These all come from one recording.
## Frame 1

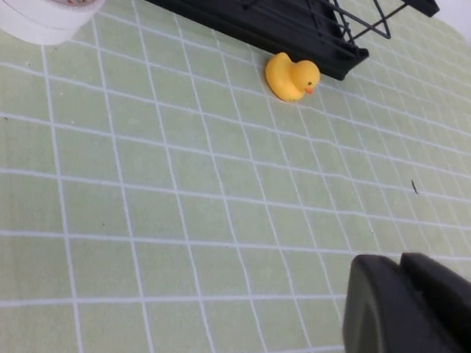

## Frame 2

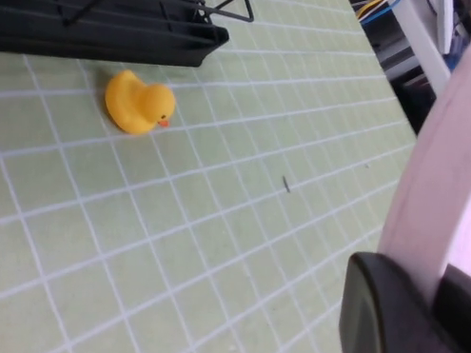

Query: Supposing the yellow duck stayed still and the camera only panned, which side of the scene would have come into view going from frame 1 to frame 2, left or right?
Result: Right
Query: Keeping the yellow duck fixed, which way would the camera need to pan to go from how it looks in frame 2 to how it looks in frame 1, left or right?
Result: Left
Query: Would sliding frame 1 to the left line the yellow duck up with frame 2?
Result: Yes
